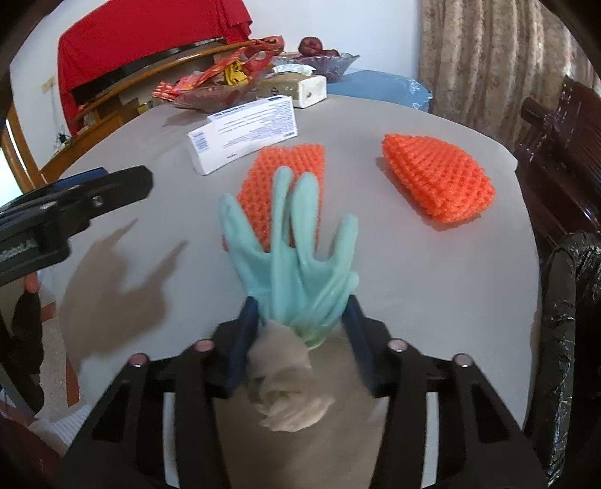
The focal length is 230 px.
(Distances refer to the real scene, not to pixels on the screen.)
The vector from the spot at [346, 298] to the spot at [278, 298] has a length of 33mm.
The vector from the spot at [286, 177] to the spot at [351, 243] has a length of 61mm.
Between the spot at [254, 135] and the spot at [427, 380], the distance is 276mm.
